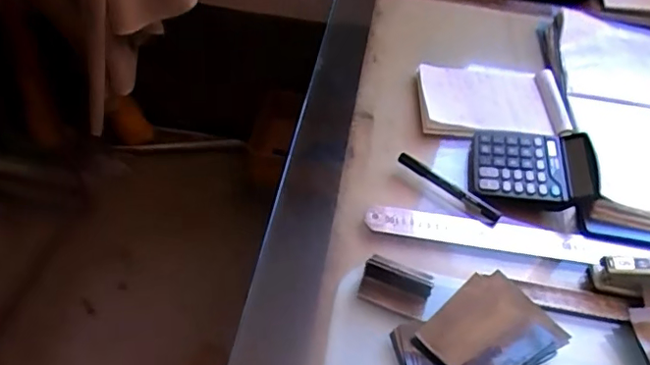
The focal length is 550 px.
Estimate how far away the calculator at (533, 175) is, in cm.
70.9
